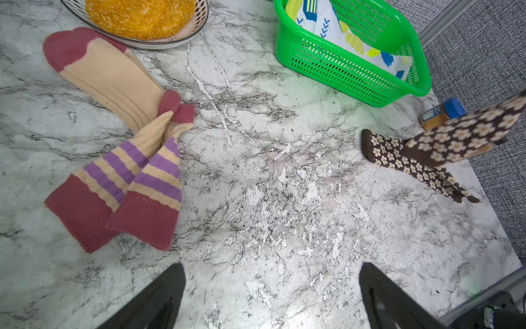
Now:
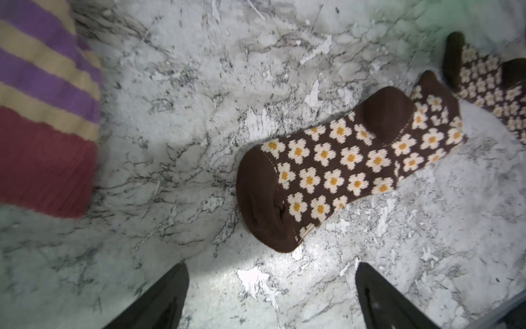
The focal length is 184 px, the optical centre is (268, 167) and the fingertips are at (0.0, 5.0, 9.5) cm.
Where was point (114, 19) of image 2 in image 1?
[184, 153]
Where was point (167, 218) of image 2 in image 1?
[207, 250]
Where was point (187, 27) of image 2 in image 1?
[216, 151]
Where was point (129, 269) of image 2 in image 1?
[187, 279]
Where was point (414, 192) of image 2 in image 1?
[355, 227]
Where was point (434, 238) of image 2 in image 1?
[377, 259]
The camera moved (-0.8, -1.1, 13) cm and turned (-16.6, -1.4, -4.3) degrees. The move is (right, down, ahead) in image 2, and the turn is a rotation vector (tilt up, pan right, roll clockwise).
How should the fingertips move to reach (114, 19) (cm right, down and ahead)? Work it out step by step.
Same point in image 1: (184, 153)
Lens distortion: small
Corrected for the turn = (184, 153) rotated by (16.6, 1.4, 4.3) degrees = (187, 90)
Disparity in x = 187 - 114 = 73 px
Pixels from centre = 187 - 268 = -81 px
Depth = (focal length * move right - pixels from centre * move ahead) / disparity = (184 * (-0.8) - (-81) * 13) / 73 = (-147.2 - (-1053)) / 73 = 905.8 / 73 = 12.4 cm
Right of the camera: about -10.4 cm
Down from the camera: about -9.3 cm
From the fingertips = (right, down, depth) - fingertips = (-10.4, -9.3, 12.4) - (0.0, 5.0, 9.5) = (-10.4, -14.3, 2.9) cm
Would the fingertips close on that exact spot? no
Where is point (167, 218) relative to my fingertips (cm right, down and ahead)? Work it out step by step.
Same point in image 1: (207, 250)
Lens distortion: small
Corrected for the turn = (207, 250) rotated by (16.6, 1.4, 4.3) degrees = (213, 187)
Disparity in x = 213 - 167 = 46 px
Pixels from centre = 213 - 268 = -55 px
Depth = (focal length * move right - pixels from centre * move ahead) / disparity = (184 * (-0.8) - (-55) * 13) / 46 = (-147.2 - (-715)) / 46 = 567.8 / 46 = 12.3 cm
Right of the camera: about -6.8 cm
Down from the camera: about 3.2 cm
From the fingertips = (right, down, depth) - fingertips = (-6.8, 3.2, 12.3) - (0.0, 5.0, 9.5) = (-6.8, -1.8, 2.8) cm
Would the fingertips close on that exact spot? no
